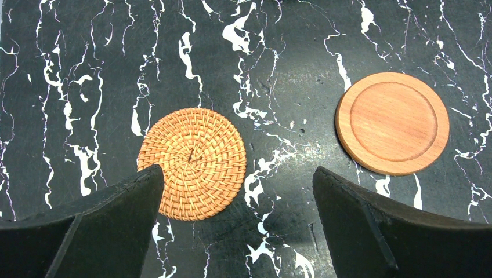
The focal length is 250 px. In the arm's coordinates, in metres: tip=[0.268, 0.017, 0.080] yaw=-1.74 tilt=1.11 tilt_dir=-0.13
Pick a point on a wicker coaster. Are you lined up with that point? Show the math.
Wicker coaster: pixel (192, 144)
Where the gripper would land if it went straight down: (244, 179)
Offset right in the image ~ -0.046 m
Offset up in the image ~ 0.031 m
Image right, in the arm's axes = (cos(yaw), sin(yaw)) = (cos(-1.74), sin(-1.74)) = (-0.168, -0.986)
Image up, in the arm's axes = (-sin(yaw), cos(yaw)) = (0.986, -0.168)
Move = offset right * image right + offset up * image up = -0.046 * (-0.168, -0.986) + 0.031 * (0.986, -0.168) = (0.038, 0.040) m
Target = tip + move = (0.268, 0.017) + (0.038, 0.040) = (0.306, 0.057) m
Length of the move = sqrt(0.038**2 + 0.040**2) = 0.055 m
Lined up (within 0.02 m)? 0.055 >= 0.02, so no
